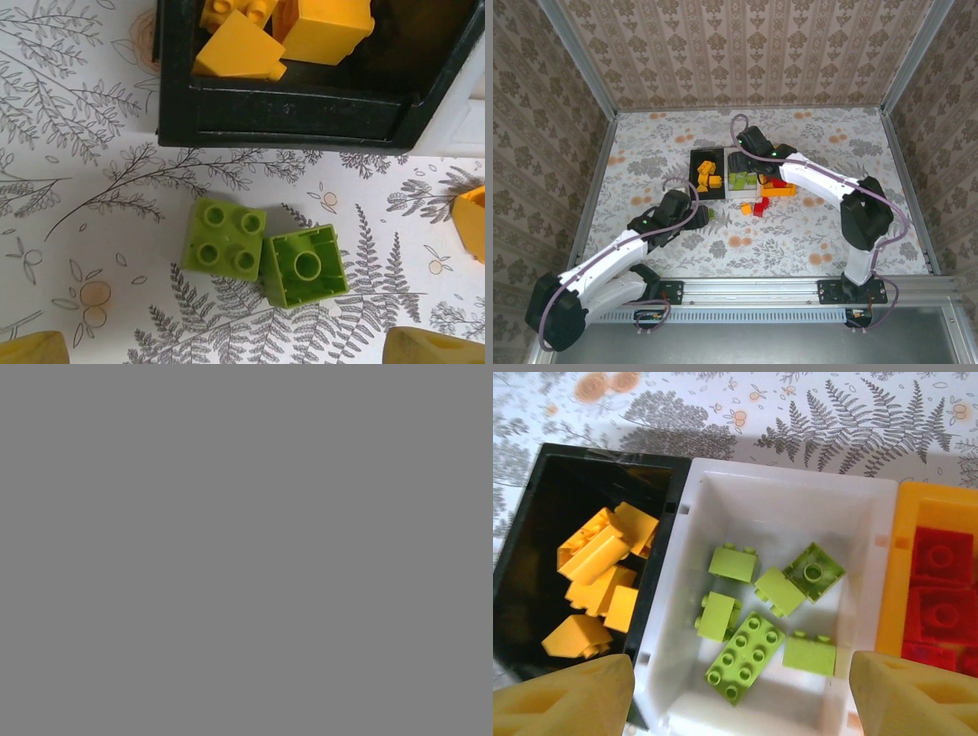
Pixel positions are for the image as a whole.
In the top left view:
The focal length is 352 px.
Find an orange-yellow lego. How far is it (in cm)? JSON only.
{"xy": [482, 221], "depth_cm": 18.8}
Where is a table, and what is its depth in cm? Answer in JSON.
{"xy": [35, 135], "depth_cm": 15.7}
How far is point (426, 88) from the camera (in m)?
0.146
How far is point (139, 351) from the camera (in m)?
0.154
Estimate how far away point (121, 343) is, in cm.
15.3
